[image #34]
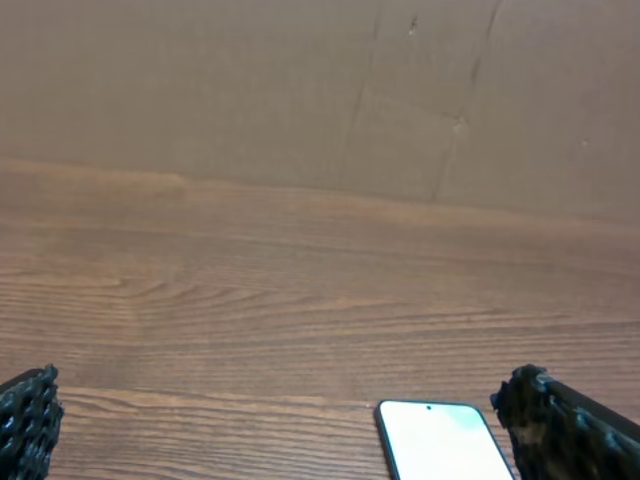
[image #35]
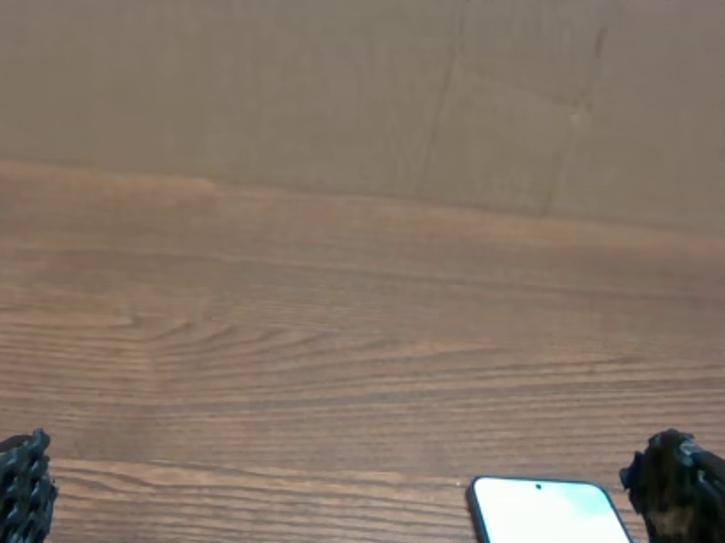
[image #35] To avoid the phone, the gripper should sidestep left.
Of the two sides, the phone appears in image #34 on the right.
